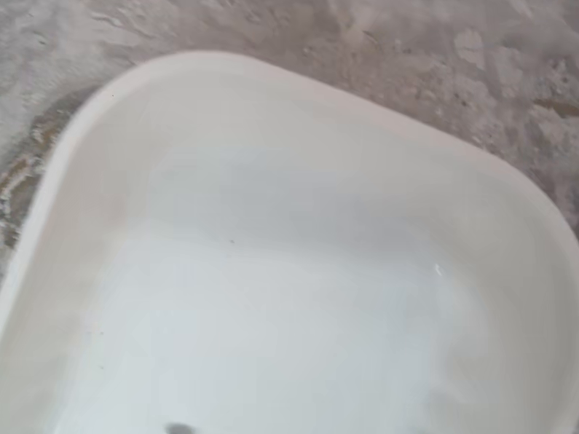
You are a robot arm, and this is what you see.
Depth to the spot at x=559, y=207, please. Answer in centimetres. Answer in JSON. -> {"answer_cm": 22.2}
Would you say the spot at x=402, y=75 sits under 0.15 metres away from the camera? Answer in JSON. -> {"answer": false}
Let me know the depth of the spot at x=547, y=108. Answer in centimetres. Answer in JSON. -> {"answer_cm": 22.3}
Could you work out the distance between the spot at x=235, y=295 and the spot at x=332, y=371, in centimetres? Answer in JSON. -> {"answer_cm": 5.0}
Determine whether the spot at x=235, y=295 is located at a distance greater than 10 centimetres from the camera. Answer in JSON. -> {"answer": true}
